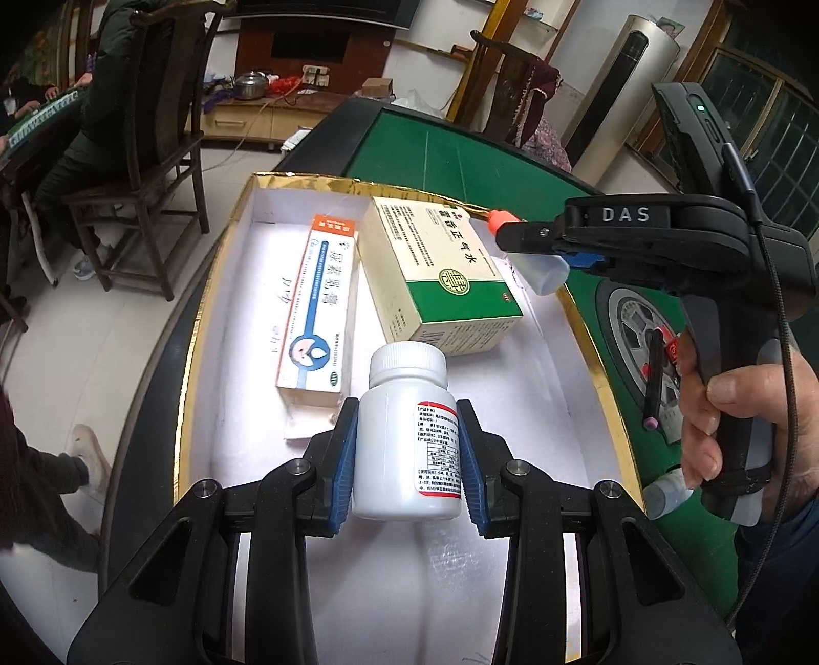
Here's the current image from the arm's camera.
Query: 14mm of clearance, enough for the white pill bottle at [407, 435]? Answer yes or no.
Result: No.
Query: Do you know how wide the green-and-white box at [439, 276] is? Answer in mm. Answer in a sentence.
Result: The green-and-white box at [439, 276] measures 80mm across.
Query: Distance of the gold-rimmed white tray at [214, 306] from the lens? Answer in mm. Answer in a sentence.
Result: In camera coordinates, the gold-rimmed white tray at [214, 306] has a depth of 133mm.
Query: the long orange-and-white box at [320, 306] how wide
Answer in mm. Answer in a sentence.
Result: The true width of the long orange-and-white box at [320, 306] is 31mm.
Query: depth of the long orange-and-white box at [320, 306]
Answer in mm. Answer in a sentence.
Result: The z-distance from the camera to the long orange-and-white box at [320, 306] is 164mm.
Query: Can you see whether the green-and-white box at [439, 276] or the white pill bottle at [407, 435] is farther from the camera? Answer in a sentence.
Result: Of the green-and-white box at [439, 276] and the white pill bottle at [407, 435], the one with the larger depth is the green-and-white box.
